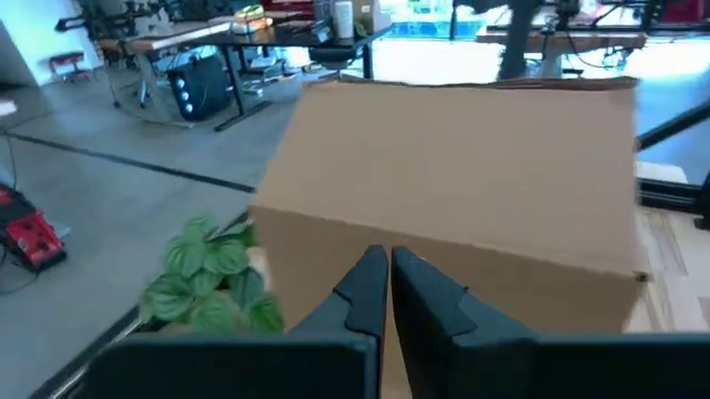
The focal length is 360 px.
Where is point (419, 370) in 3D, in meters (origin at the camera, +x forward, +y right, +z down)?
(0.074, 0.013, 0.035)

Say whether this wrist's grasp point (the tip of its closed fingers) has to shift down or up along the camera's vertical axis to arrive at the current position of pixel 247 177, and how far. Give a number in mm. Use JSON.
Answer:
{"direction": "up", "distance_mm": 167}

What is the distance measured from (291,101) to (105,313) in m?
2.23

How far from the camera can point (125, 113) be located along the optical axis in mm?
3240

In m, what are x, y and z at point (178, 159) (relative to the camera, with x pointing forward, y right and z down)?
(2.437, -1.225, -0.296)

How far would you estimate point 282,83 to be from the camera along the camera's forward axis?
357.0 centimetres

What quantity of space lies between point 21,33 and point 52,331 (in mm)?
3756

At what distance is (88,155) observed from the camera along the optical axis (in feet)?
8.54

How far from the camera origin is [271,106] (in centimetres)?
311.1

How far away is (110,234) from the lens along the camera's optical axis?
182.8 centimetres

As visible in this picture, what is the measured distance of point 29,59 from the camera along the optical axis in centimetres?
365.4

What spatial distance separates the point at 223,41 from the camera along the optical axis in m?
2.46

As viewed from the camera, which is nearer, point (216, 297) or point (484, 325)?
point (484, 325)

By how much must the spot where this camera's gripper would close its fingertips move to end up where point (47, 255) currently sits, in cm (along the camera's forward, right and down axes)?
(157.0, -147.9, 23.2)

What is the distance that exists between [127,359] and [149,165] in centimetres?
274.9

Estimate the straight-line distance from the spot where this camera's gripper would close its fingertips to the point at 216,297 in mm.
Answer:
394

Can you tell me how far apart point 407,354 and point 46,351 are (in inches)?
70.03

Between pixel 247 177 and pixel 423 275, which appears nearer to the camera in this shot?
pixel 423 275

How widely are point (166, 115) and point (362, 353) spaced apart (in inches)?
137.94

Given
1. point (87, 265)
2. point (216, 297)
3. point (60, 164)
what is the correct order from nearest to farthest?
point (216, 297) < point (87, 265) < point (60, 164)

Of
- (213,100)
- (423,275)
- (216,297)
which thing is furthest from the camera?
(213,100)

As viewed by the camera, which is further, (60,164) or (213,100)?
(213,100)

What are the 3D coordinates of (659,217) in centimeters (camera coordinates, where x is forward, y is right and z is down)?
(62.2, 52.9, 2.7)

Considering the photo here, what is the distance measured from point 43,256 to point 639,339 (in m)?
2.23

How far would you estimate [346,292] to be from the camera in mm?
74

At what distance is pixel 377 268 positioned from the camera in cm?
8.7

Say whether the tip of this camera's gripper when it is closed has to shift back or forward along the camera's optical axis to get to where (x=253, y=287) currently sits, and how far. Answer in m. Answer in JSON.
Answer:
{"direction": "forward", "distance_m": 0.354}
